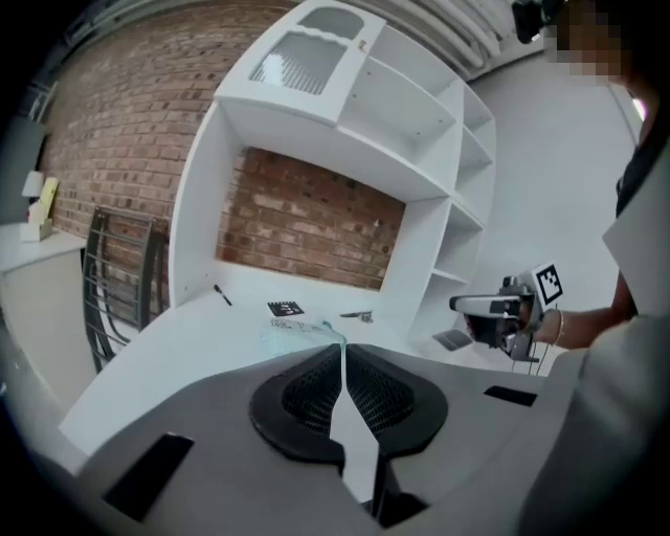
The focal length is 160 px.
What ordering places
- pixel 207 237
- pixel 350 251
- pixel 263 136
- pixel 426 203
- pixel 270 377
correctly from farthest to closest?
pixel 350 251 → pixel 426 203 → pixel 207 237 → pixel 263 136 → pixel 270 377

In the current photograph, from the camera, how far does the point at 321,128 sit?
30.0 cm

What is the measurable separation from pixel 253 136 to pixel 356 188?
0.444 meters

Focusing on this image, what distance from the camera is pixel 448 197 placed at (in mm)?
437

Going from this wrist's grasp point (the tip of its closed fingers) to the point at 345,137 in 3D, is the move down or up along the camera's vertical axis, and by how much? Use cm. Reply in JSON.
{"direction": "up", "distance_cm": 36.9}

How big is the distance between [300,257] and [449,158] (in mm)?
681

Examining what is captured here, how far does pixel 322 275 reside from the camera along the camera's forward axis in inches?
27.91

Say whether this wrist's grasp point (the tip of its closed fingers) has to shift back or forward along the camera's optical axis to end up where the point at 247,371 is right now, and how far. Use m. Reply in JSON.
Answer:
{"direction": "back", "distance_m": 0.043}

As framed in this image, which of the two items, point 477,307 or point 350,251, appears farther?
point 350,251

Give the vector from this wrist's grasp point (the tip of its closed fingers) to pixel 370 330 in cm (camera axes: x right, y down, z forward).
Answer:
(9.5, 15.9, 40.5)

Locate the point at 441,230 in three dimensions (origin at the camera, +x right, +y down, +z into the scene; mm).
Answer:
(327, -121, 455)

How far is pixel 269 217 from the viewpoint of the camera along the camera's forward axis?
0.580 meters

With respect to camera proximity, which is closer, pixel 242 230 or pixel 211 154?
pixel 211 154

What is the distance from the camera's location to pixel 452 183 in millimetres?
423

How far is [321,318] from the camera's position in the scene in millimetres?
500

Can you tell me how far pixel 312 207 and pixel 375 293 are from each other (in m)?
0.462

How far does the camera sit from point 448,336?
0.424 m

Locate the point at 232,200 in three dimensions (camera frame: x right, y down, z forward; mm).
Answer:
(-413, -263, 519)

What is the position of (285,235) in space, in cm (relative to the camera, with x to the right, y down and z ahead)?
(-22.1, -13.5, 61.6)

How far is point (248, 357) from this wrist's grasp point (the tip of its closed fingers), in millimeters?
270

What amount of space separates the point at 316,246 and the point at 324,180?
279mm

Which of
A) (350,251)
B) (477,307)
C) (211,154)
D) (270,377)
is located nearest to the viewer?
(270,377)

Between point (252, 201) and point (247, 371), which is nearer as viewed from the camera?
point (247, 371)

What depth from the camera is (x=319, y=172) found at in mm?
588

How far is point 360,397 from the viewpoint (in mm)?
86

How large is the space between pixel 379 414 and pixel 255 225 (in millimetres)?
663

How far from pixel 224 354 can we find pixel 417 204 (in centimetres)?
75.8
